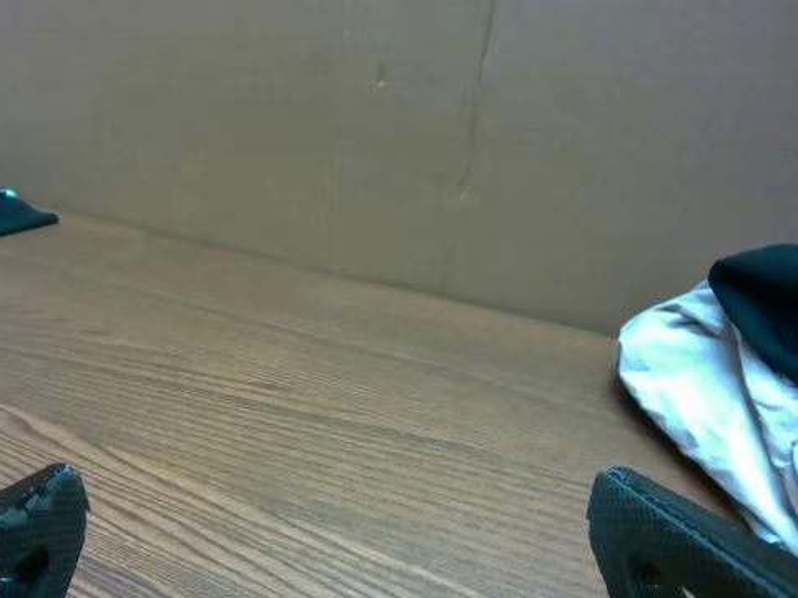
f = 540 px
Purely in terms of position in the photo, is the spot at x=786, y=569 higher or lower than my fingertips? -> lower
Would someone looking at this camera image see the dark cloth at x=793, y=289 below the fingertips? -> no
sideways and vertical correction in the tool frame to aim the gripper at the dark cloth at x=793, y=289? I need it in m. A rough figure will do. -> 0.31 metres to the right / 0.08 metres down
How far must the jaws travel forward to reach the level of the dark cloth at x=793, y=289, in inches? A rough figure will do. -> ~10 inches
